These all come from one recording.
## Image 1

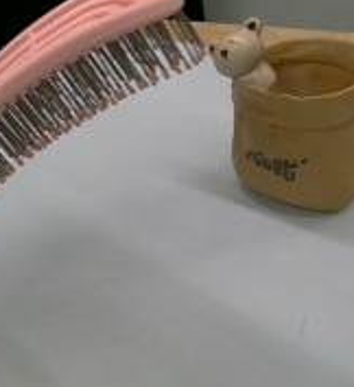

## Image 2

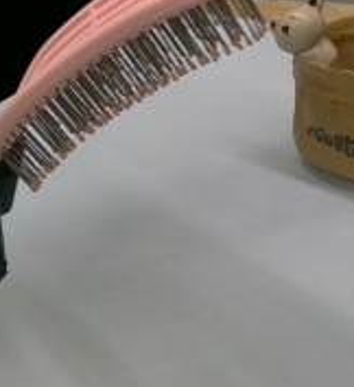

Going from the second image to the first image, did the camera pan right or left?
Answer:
right
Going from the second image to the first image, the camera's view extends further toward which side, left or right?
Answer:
right
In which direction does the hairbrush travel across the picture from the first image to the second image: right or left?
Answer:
right
